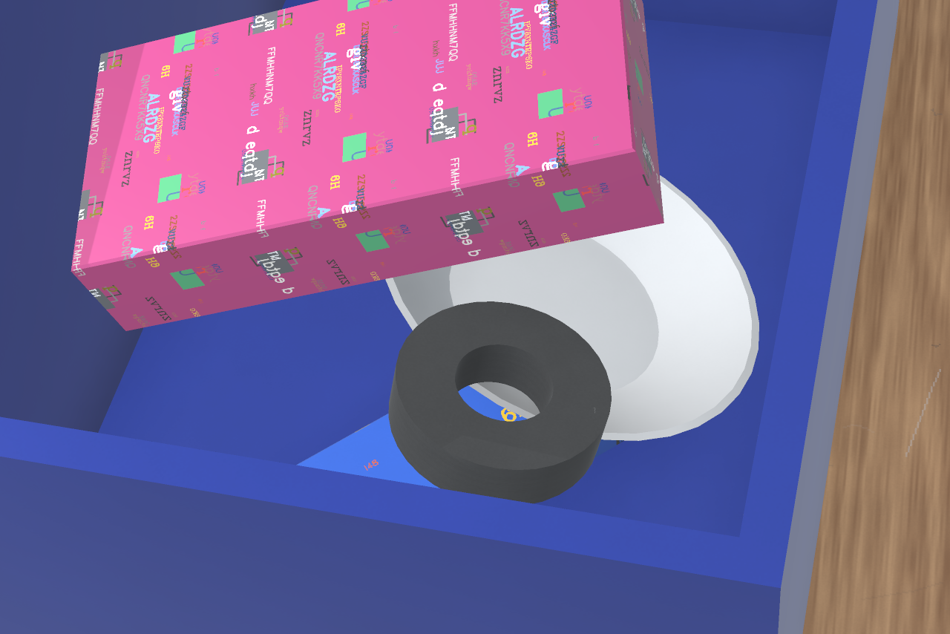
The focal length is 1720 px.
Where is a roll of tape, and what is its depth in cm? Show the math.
Position in the image: (485, 442)
Endpoints: (393, 382), (607, 417)
Apparent span = √((607 − 393)² + (417 − 382)²) = 217 px
Real span ≈ 6.9 cm
Depth = focal length × real span ÷ apparent span = 1720 × 6.9 ÷ 217 = 54.7 cm
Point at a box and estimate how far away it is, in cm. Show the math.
Position in the image: (360, 148)
Endpoints: (81, 193), (649, 80)
Apparent span = √((649 − 81)² + (193 − 80)²) = 579 px
Real span ≈ 17.8 cm
Depth = focal length × real span ÷ apparent span = 1720 × 17.8 ÷ 579 = 52.9 cm
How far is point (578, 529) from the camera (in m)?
0.40
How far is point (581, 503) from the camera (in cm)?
65.5
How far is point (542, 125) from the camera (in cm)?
48.9
